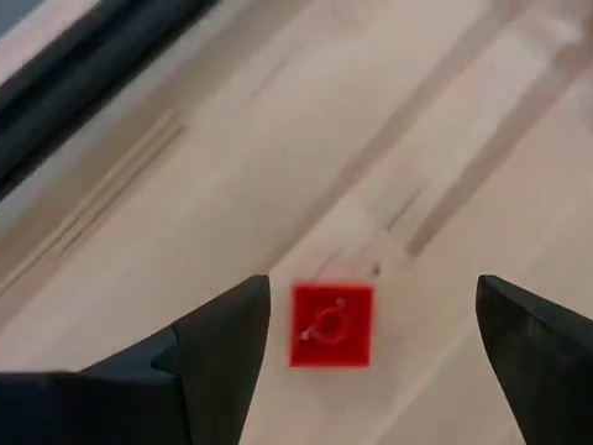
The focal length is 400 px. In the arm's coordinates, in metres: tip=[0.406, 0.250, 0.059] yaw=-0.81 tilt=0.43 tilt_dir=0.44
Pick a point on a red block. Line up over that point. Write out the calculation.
Red block: pixel (332, 324)
Where the gripper would land: (343, 278)
Gap right in the picture ~ -0.004 m
Gap up in the picture ~ -0.019 m
Picture right, in the arm's axes = (cos(yaw), sin(yaw)) = (cos(-0.81), sin(-0.81)) = (0.689, -0.724)
Picture up, in the arm's axes = (-sin(yaw), cos(yaw)) = (0.724, 0.689)
Move = gap right * picture right + gap up * picture up = -0.004 * (0.689, -0.724) + (-0.019) * (0.724, 0.689) = (-0.017, -0.010) m
Target = tip + move = (0.406, 0.250) + (-0.017, -0.010) = (0.389, 0.240) m
Length of the move = sqrt((-0.017)**2 + (-0.010)**2) = 0.01972 m
Lined up before the move (within 0.02 m)? 0.01972 < 0.02, so yes
